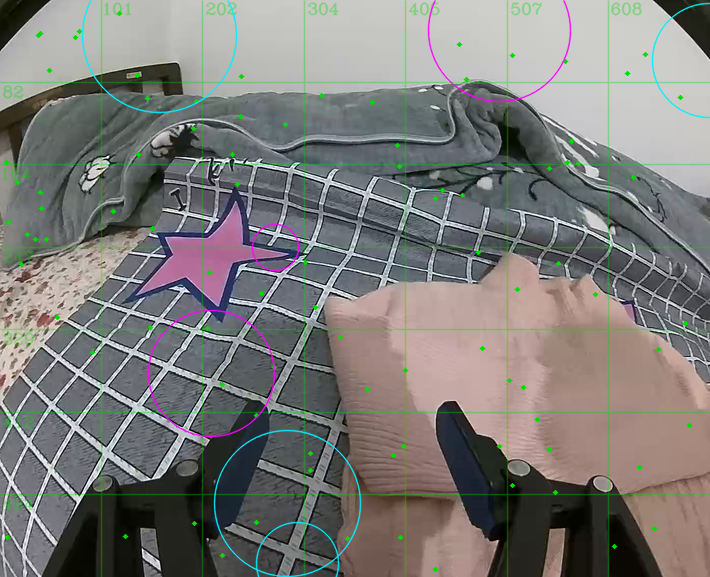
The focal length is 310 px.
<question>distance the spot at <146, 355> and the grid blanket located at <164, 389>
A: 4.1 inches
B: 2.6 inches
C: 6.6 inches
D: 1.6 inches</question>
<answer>D</answer>
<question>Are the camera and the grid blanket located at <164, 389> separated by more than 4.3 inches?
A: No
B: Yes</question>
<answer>B</answer>
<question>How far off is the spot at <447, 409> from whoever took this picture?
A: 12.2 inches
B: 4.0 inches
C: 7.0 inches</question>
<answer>B</answer>
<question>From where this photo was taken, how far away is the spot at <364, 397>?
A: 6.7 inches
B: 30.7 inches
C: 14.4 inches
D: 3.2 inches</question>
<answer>A</answer>
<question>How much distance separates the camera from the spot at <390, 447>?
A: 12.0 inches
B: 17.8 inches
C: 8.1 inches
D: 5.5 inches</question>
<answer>D</answer>
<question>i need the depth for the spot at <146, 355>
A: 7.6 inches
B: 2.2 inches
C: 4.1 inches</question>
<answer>A</answer>
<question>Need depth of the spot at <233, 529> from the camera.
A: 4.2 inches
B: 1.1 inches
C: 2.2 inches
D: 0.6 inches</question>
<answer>A</answer>
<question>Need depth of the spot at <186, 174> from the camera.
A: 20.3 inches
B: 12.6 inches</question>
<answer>B</answer>
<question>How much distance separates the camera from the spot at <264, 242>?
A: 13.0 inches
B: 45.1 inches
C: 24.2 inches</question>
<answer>A</answer>
